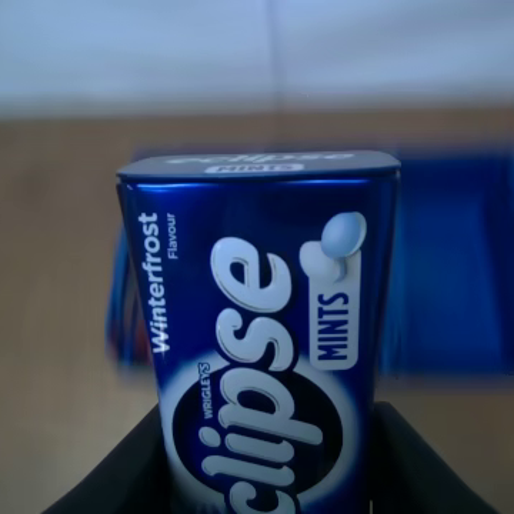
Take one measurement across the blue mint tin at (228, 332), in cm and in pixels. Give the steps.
True size ≈ 3.3 cm
Edges: (147, 334), (379, 331)
Size in the image = √((379 - 147)² + (334 - 331)²) = 232 px
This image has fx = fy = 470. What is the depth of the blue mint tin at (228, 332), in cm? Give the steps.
Depth = focal length × true size / size in the image = 470 × 3.3 / 232 = 6.7 cm
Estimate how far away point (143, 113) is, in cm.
48.2
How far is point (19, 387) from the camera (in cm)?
38.4
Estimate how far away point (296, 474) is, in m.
0.07
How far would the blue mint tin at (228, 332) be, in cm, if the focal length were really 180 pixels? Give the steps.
Depth = focal length × true size / size in the image = 180 × 3.3 / 232 = 2.6 cm
